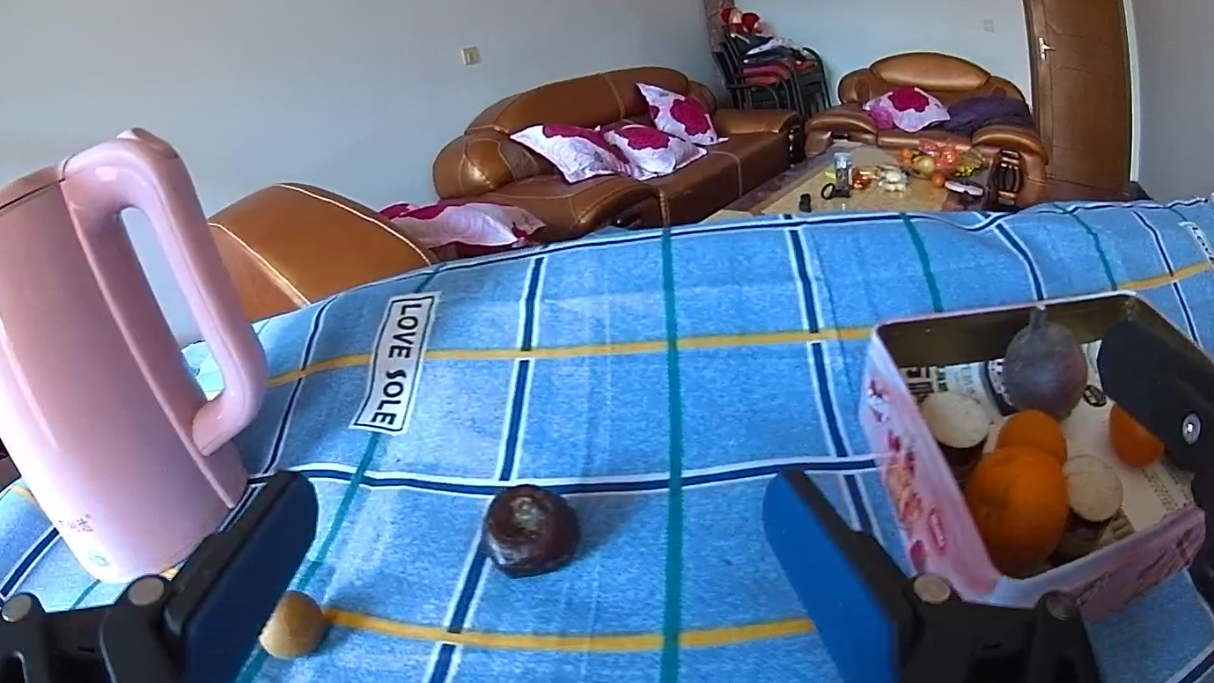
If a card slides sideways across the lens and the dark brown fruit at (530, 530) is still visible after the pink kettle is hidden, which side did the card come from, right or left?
Left

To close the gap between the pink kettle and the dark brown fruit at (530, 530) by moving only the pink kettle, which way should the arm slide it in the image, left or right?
Right

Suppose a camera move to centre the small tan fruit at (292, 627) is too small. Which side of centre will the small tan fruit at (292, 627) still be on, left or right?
Left

